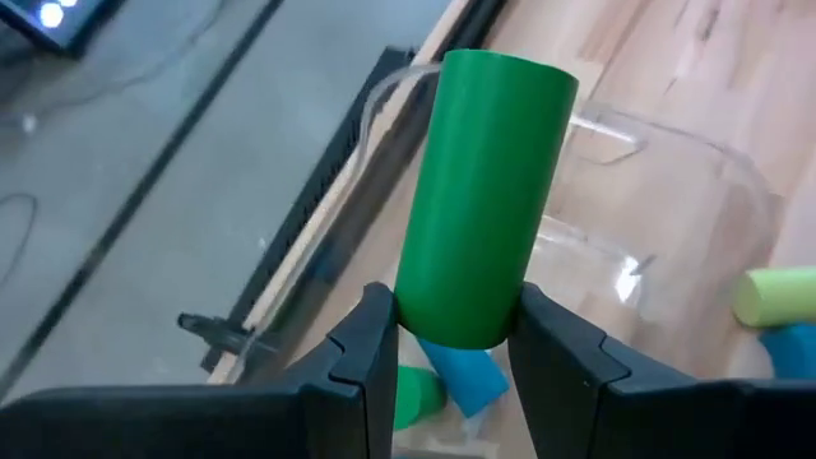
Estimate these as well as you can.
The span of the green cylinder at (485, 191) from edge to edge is 3 centimetres.
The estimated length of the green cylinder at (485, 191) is 6 centimetres.
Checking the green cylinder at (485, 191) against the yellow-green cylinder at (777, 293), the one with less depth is the green cylinder.
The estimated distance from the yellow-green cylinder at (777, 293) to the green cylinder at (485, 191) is 20 centimetres.
